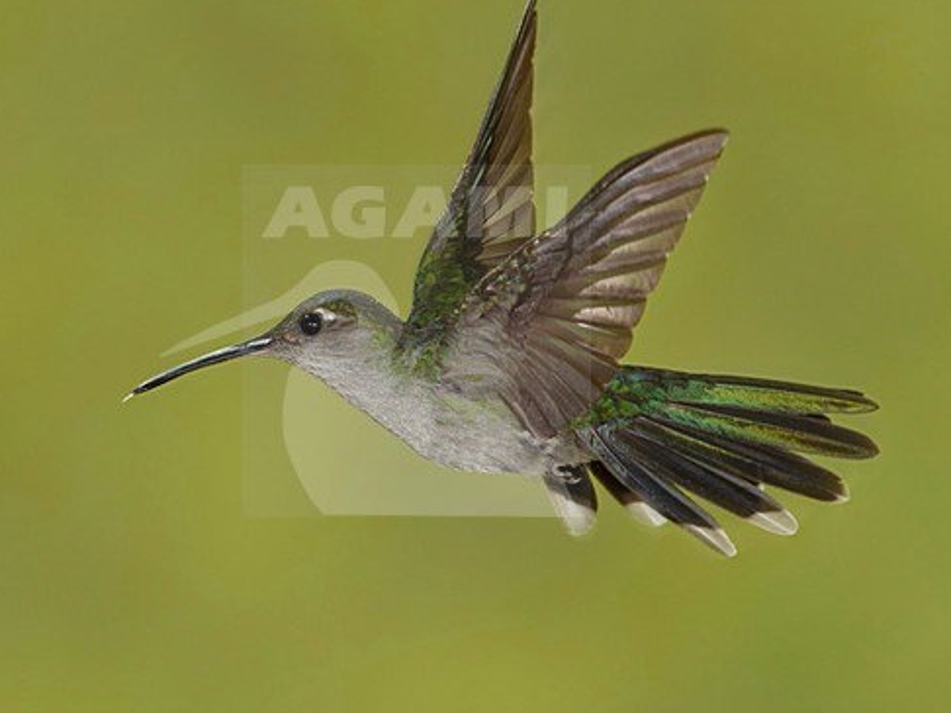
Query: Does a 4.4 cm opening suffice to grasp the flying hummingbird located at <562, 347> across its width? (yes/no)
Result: no
